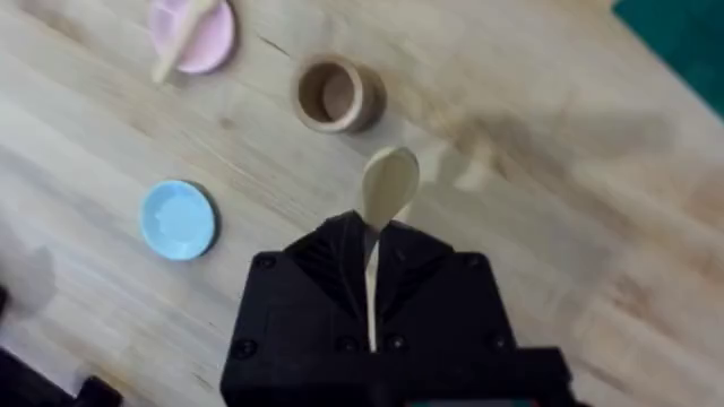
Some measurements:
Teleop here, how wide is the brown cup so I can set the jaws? 5.5 cm
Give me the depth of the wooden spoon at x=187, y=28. 37.5 cm
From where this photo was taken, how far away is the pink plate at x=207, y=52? 37.2 cm
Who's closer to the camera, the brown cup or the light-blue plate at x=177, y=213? The brown cup
